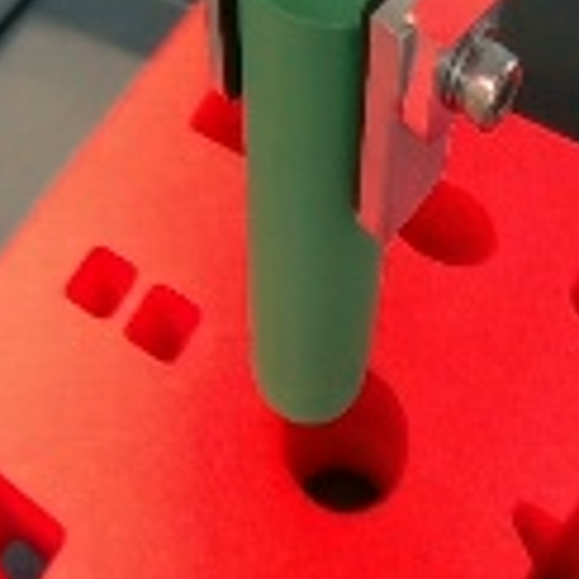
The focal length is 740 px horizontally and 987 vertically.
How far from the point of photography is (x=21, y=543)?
0.241m

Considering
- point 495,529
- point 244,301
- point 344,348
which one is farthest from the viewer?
point 244,301

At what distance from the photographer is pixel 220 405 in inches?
8.41

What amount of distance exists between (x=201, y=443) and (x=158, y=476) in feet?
0.045

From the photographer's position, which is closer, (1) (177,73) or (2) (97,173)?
(2) (97,173)

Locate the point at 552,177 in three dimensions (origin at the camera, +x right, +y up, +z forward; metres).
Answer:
(0.089, 0.028, 0.251)

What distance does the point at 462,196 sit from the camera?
25.1 centimetres

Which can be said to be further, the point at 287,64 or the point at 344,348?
the point at 344,348

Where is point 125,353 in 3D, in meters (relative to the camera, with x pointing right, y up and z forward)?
(-0.049, -0.014, 0.222)

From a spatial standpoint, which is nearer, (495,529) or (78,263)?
(495,529)

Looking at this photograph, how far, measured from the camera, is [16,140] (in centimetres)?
33.2

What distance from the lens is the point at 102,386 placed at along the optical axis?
217 millimetres

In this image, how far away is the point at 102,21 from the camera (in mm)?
369

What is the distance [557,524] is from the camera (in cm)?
19.7

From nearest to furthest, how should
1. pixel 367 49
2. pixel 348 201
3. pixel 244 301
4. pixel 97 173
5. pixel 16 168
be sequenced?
pixel 367 49 → pixel 348 201 → pixel 244 301 → pixel 97 173 → pixel 16 168

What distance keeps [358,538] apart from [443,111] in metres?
0.108

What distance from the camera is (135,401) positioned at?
215mm

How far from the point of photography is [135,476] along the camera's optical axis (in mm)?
204

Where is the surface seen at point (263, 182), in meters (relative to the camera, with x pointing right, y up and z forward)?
(-0.005, 0.015, 0.142)

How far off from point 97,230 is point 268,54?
0.138 meters

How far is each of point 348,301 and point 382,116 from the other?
0.046 m

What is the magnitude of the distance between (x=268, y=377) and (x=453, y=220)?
10.2cm

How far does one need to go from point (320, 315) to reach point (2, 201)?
20.6cm
